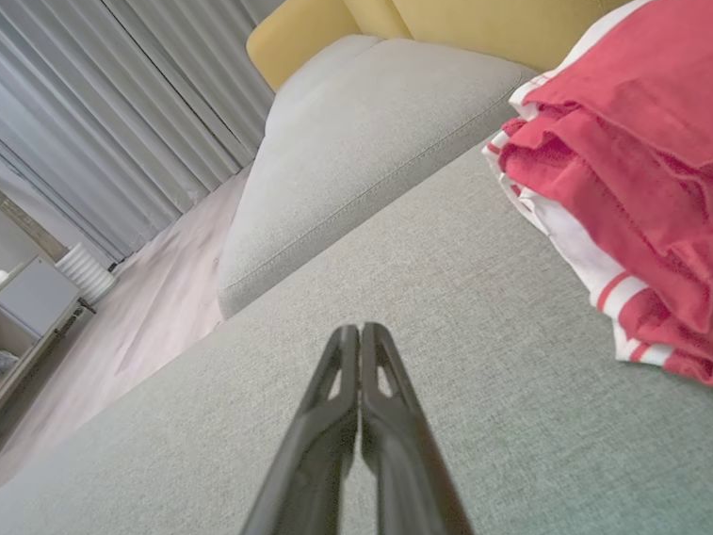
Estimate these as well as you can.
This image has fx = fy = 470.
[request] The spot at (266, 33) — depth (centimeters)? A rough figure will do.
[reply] 273 centimeters
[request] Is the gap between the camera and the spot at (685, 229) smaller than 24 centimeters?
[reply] Yes
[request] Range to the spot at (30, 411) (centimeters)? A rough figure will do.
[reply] 215 centimeters
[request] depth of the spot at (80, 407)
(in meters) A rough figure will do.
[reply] 1.74 meters
